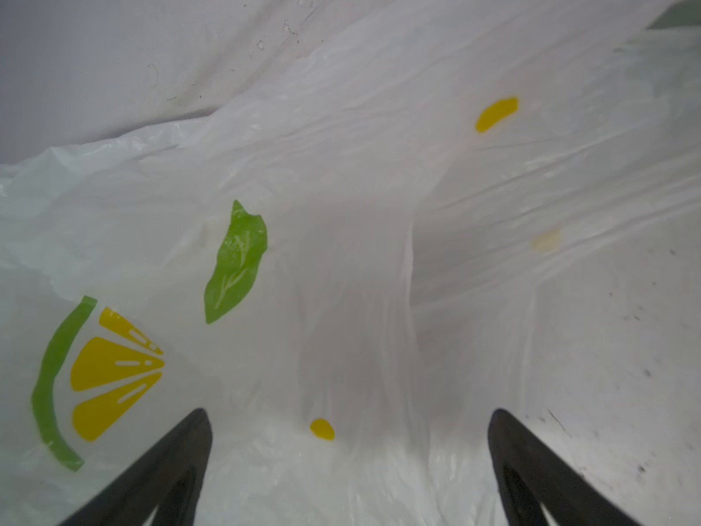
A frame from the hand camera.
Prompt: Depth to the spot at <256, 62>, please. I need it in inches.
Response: 7.2 inches

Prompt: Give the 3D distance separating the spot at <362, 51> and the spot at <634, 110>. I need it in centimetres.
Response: 12.6 centimetres

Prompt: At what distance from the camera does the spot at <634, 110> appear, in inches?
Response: 4.7 inches

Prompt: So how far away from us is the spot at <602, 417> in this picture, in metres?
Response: 0.121 metres

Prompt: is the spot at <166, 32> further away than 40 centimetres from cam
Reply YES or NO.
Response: NO

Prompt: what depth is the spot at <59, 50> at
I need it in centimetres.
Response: 25.3 centimetres

